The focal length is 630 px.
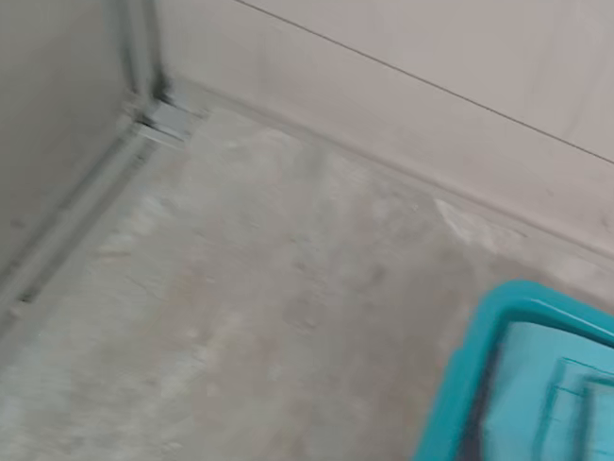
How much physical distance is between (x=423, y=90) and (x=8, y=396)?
338 mm

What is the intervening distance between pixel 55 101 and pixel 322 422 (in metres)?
0.270

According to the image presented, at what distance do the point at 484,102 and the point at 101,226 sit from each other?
28.5cm

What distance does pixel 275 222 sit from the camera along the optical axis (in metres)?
0.481

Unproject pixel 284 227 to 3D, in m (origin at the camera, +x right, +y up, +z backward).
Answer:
(-0.011, 0.000, -0.479)

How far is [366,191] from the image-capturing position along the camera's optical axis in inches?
19.81

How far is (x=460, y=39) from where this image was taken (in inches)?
19.11

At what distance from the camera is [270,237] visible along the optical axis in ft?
1.553

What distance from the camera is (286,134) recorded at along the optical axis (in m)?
0.534

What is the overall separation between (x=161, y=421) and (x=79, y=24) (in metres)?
0.258

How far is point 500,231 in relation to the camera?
19.18 inches

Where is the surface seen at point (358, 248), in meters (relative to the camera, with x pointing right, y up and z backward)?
(0.040, -0.013, -0.471)

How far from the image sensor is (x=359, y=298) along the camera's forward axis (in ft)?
1.465

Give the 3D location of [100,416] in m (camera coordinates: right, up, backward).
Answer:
(-0.106, -0.098, -0.394)

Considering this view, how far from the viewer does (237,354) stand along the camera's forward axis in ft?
1.370

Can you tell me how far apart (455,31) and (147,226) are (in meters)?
0.252

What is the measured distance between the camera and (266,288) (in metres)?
0.448

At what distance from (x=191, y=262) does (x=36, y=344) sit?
94 mm
